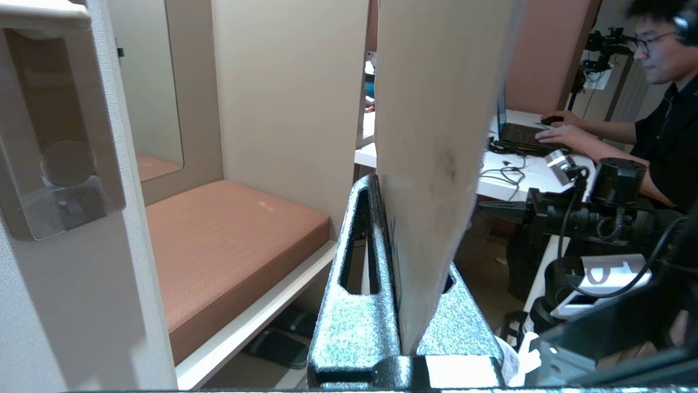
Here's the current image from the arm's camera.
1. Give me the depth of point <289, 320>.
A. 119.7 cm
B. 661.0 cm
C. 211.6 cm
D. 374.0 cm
A. 119.7 cm
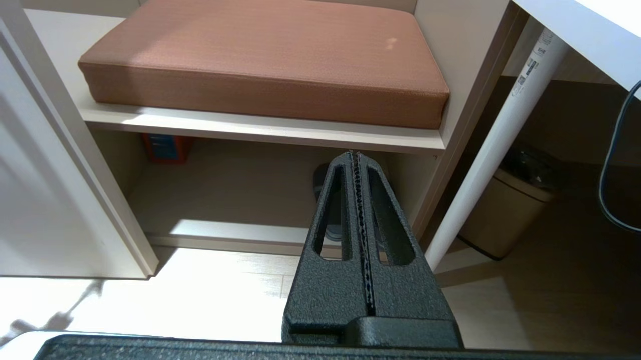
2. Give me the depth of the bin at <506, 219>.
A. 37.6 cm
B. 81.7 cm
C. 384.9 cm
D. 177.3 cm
B. 81.7 cm
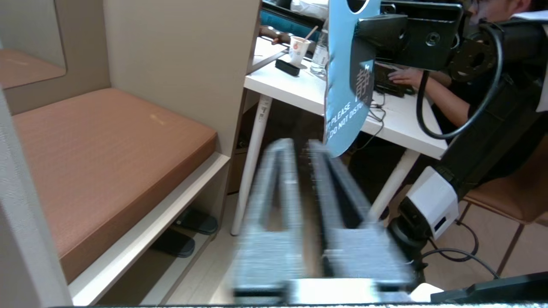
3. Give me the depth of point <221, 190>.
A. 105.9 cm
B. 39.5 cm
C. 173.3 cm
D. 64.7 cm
A. 105.9 cm
